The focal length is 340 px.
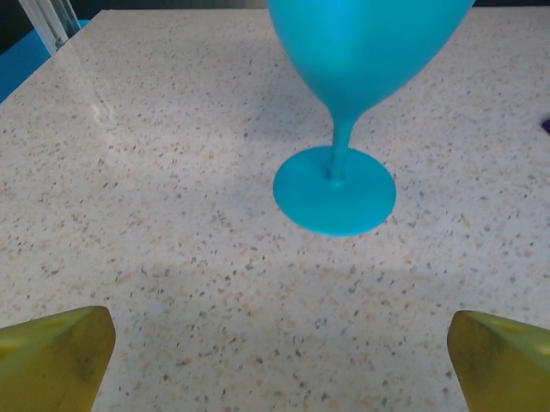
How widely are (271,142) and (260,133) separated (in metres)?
0.01

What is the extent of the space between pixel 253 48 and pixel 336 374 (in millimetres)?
309

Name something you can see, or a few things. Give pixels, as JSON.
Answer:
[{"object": "teal glass", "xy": [335, 184]}]

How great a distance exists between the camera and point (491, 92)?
0.893ft

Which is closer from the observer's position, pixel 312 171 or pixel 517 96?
pixel 312 171

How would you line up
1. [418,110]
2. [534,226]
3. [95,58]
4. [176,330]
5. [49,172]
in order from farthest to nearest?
1. [95,58]
2. [418,110]
3. [49,172]
4. [534,226]
5. [176,330]

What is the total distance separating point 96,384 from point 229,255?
0.319ft

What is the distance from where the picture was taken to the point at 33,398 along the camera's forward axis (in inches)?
2.65

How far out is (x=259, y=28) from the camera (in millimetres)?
370

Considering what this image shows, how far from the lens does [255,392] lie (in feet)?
0.45

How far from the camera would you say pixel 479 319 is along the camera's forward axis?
8.1 cm

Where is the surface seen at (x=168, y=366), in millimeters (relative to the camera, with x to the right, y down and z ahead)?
(-46, 71, 145)

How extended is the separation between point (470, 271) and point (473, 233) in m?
0.03

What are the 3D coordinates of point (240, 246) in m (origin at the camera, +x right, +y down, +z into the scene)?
(-0.019, 0.023, 0.185)

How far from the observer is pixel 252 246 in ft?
0.60

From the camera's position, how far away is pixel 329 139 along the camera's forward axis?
24.1 cm

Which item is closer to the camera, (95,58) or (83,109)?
(83,109)

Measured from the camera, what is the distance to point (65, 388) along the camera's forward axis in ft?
0.25
